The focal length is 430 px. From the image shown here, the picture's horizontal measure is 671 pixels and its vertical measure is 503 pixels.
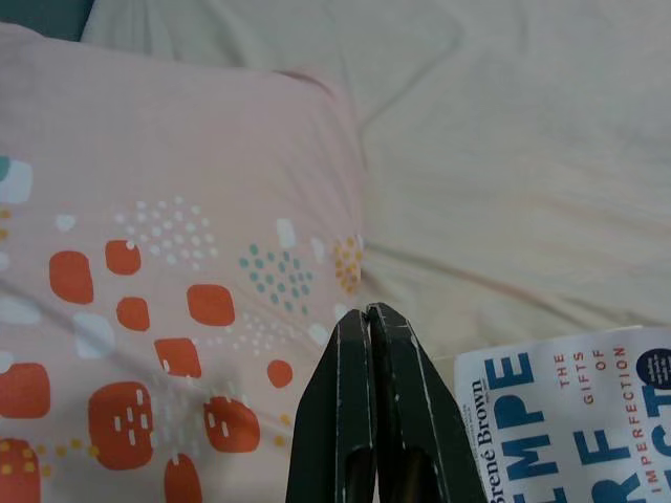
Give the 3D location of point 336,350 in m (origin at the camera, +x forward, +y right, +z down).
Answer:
(0.088, -0.001, 0.021)

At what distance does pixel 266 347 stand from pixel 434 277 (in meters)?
0.21

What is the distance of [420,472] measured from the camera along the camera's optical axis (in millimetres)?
66

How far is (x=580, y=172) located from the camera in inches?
19.36

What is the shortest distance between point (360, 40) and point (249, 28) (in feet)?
0.54

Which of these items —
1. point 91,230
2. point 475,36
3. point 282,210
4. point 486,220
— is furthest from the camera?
point 475,36

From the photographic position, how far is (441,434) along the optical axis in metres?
0.07

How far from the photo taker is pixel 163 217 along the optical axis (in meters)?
0.31

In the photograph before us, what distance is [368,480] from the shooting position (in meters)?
0.07

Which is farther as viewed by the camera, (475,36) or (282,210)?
(475,36)

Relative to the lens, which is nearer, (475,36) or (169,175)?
(169,175)

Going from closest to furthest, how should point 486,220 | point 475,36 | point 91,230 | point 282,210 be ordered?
point 91,230, point 282,210, point 486,220, point 475,36

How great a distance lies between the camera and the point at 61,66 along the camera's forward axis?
37.0 centimetres

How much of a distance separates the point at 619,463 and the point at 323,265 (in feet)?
0.95

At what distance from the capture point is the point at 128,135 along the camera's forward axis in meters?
0.34

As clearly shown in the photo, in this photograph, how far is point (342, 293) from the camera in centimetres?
37.8

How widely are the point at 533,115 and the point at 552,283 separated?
0.746ft

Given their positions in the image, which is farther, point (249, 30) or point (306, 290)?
point (249, 30)

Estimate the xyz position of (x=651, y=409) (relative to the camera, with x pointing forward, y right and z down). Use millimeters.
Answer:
(346, 253, 131)

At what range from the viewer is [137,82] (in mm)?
383

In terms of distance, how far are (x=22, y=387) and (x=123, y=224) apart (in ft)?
0.38

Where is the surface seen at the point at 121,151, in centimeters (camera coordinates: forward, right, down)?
(32.8, -17.2, -7.7)

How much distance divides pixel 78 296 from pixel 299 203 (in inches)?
7.24
